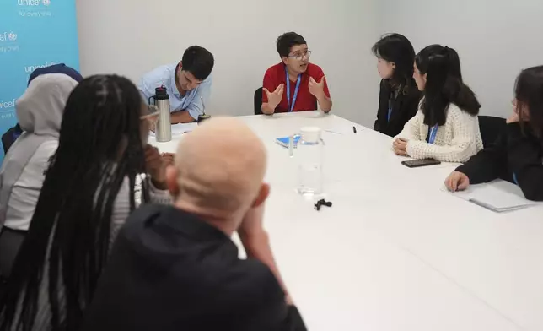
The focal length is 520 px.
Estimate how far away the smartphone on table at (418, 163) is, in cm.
240.0
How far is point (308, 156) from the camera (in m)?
2.176
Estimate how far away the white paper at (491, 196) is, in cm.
198.4
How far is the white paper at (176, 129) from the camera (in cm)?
310.5
